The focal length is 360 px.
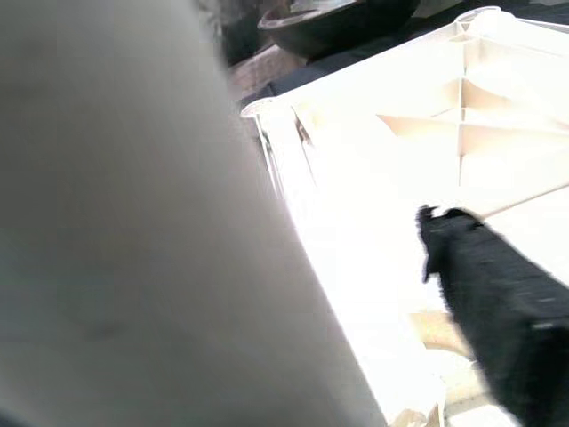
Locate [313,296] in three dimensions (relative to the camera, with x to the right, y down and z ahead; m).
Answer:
(0.004, 0.015, 0.061)

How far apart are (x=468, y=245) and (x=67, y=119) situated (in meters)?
0.08

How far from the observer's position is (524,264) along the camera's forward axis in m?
0.07

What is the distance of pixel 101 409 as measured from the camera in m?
0.06

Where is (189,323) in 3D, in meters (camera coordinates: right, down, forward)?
(-0.014, 0.017, 0.053)

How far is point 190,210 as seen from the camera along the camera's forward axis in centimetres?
5.6

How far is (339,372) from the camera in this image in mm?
66

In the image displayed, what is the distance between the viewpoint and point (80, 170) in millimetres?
49

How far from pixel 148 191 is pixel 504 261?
68 mm

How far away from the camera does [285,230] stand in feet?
0.20

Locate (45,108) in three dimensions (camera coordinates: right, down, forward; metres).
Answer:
(-0.034, -0.014, 0.051)

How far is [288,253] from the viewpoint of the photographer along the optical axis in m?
0.06

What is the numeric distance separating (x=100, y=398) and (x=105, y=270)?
22mm

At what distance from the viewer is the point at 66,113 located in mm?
51

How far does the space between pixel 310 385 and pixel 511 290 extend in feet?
0.13

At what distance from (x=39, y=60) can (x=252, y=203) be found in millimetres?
36

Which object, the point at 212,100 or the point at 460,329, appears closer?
the point at 212,100

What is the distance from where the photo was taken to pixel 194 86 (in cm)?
5.9

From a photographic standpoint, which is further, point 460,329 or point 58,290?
point 460,329

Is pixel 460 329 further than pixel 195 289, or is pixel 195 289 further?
pixel 460 329
